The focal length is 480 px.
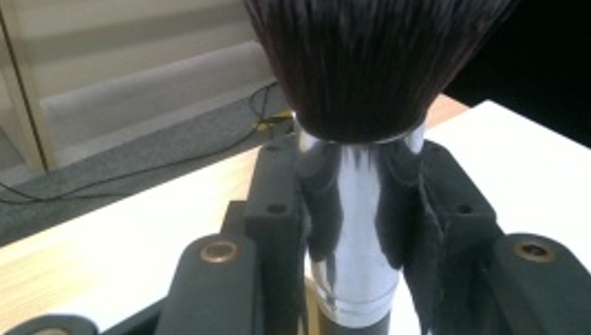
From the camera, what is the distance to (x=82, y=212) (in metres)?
1.345

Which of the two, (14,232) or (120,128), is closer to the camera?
(14,232)

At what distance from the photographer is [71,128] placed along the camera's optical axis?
1.548 metres

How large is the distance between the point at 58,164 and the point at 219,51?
68.6 centimetres

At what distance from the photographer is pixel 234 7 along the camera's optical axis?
1.591 meters

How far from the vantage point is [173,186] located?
45.1 cm

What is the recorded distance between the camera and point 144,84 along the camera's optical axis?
5.454 feet

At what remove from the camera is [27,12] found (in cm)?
118.6

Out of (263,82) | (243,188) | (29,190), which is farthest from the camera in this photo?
(263,82)

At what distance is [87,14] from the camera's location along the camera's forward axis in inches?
50.53

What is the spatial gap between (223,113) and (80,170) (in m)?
0.550

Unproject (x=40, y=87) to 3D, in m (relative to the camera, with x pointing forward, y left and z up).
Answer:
(1.303, 0.693, 0.220)

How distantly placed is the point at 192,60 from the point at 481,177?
1.451 meters

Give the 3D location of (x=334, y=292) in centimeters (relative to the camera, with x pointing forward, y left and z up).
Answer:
(9.8, -0.8, -2.5)

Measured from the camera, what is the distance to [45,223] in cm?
130.4

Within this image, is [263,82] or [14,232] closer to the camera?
[14,232]

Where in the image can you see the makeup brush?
(367, 23)

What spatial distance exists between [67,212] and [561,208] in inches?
49.79
